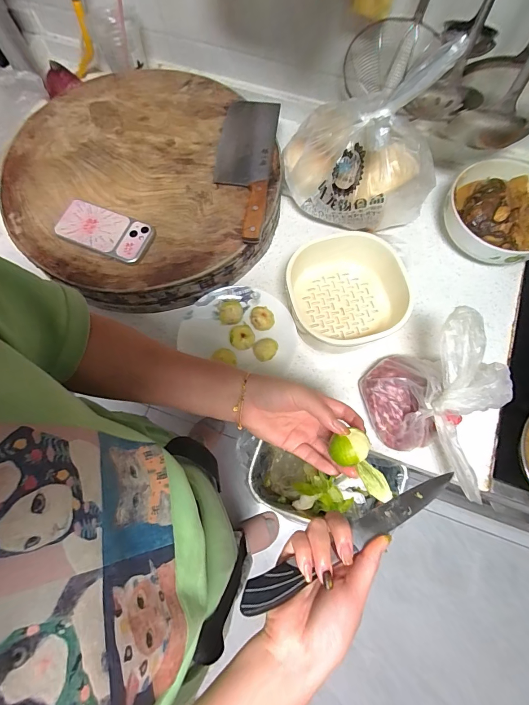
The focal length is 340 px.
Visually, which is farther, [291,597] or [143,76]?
[143,76]

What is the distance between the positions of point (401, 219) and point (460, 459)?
1.313 feet

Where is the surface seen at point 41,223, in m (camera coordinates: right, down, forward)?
(-0.361, -0.209, 0.556)

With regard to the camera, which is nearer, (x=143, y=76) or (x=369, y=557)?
(x=369, y=557)

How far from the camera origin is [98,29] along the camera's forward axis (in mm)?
655

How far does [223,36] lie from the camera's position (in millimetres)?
622

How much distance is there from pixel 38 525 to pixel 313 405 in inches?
9.35

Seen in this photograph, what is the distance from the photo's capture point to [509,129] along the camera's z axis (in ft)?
1.546

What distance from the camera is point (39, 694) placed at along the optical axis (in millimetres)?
151

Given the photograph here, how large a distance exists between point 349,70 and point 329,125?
16.6 centimetres

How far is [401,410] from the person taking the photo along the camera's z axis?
492 millimetres

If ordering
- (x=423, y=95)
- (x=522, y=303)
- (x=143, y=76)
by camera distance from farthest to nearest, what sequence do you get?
(x=143, y=76), (x=522, y=303), (x=423, y=95)

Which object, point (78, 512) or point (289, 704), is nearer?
point (78, 512)

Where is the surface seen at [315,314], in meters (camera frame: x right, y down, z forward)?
(0.085, -0.064, 0.574)

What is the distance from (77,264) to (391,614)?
140.1 cm

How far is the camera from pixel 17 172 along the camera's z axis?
1.950 feet

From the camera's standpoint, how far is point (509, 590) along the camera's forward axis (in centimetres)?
112.5

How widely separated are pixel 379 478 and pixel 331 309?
304 millimetres

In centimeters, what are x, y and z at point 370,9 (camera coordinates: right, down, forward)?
(15.0, -48.6, 48.6)

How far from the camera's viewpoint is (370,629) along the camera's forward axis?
1.158 meters

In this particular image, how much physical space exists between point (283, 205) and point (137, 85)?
1.160 ft

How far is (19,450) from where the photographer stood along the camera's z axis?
18.0 centimetres

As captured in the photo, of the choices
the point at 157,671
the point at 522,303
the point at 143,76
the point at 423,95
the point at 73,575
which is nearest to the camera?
the point at 73,575
